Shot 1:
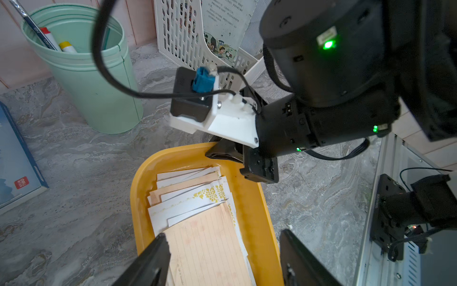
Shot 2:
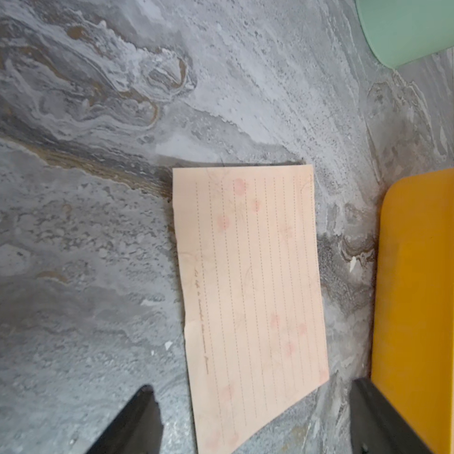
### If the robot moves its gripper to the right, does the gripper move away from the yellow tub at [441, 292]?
no

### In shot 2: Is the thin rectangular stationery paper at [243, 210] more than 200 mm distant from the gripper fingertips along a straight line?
no

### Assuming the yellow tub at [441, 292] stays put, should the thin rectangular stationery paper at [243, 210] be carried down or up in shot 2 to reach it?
down

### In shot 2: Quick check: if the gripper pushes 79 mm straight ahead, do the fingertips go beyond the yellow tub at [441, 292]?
no

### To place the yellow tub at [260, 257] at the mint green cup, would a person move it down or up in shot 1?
up

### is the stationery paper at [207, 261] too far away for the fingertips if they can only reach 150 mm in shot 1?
yes

